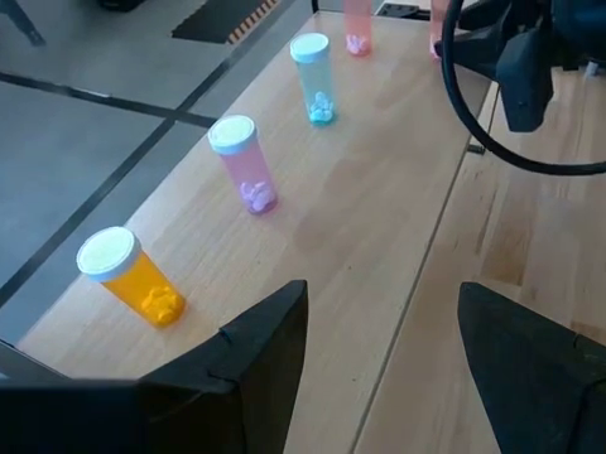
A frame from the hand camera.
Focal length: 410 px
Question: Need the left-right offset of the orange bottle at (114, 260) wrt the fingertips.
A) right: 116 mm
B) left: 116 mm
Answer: B) left: 116 mm

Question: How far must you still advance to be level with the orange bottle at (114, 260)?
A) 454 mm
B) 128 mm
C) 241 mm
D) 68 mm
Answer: D) 68 mm

